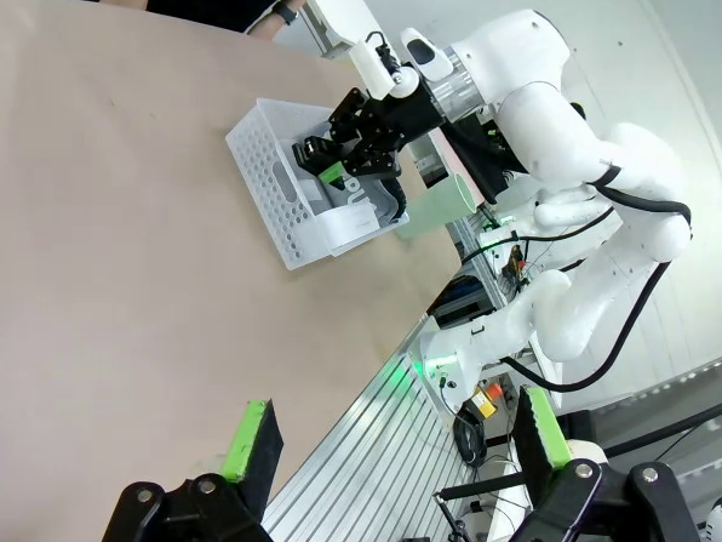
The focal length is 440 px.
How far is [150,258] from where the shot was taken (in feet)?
1.244

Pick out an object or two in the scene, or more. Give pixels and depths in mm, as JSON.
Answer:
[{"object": "basket", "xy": [279, 192], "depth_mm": 510}]

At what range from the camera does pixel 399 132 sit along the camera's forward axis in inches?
20.10

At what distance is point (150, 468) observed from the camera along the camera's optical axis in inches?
11.72

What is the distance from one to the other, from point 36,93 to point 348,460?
689mm

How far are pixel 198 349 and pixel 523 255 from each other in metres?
2.208

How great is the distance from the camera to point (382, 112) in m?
0.494

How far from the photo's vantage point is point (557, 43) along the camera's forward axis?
425 millimetres

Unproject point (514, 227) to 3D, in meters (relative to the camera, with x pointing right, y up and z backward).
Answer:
(0.789, 0.225, -2.163)

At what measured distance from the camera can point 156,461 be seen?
0.305m

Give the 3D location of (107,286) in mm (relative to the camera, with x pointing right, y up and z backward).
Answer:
(-215, -13, -330)

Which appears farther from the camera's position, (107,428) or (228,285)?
(228,285)

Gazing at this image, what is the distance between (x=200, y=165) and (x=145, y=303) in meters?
0.194

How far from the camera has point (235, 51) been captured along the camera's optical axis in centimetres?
63.0

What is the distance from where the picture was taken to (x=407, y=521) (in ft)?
2.489

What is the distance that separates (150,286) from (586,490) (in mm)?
375

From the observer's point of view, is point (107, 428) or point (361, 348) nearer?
point (107, 428)

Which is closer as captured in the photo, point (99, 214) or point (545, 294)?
point (99, 214)
